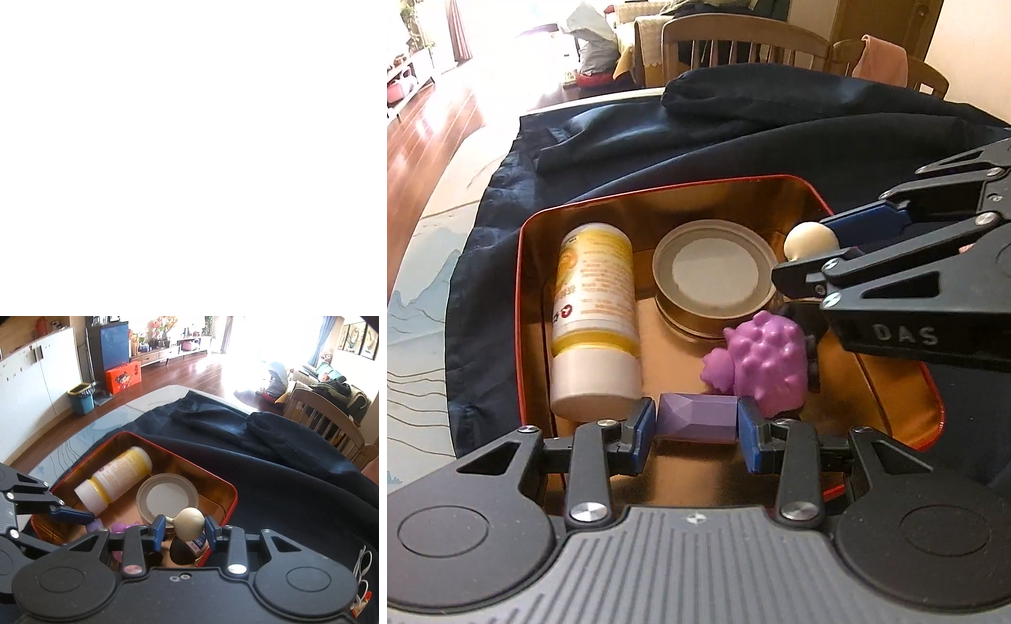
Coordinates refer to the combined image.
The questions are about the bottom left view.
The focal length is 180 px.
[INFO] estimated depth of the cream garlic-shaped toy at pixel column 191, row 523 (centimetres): 13.5
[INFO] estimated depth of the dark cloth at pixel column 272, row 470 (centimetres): 23.5
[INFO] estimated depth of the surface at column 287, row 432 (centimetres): 31.3
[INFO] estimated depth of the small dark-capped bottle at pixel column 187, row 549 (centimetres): 18.5
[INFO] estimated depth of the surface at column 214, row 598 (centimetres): 4.4
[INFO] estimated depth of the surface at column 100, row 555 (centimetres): 6.4
